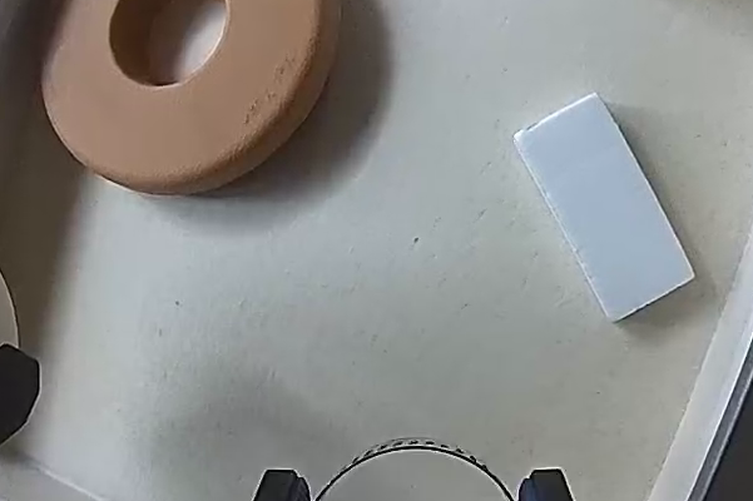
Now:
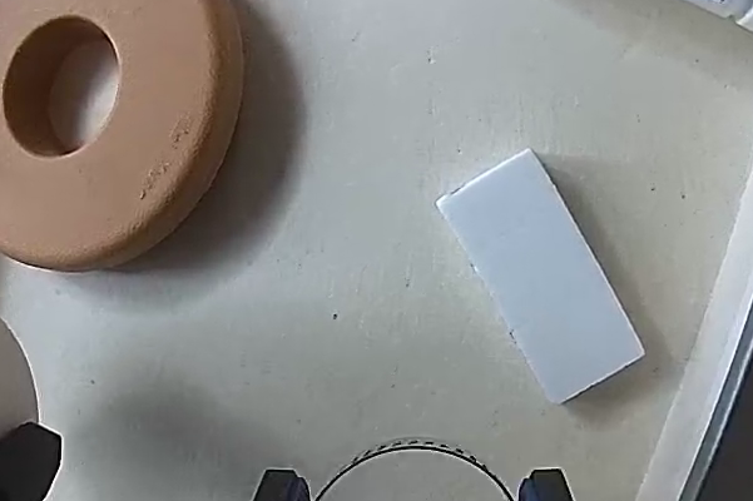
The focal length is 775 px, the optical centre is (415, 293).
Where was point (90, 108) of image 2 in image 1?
[192, 46]
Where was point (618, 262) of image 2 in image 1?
[668, 200]
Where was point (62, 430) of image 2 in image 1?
[141, 351]
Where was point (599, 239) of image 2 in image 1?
[652, 179]
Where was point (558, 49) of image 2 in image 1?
[617, 13]
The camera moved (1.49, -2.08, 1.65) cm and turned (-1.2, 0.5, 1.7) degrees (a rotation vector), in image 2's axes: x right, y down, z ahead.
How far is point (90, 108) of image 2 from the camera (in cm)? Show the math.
Match in image 1: (192, 46)
Lens distortion: too large to triangulate
Depth by eye ~ 16.8 cm
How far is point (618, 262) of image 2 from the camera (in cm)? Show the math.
Match in image 1: (668, 200)
Lens distortion: too large to triangulate
Depth by eye ~ 15.9 cm
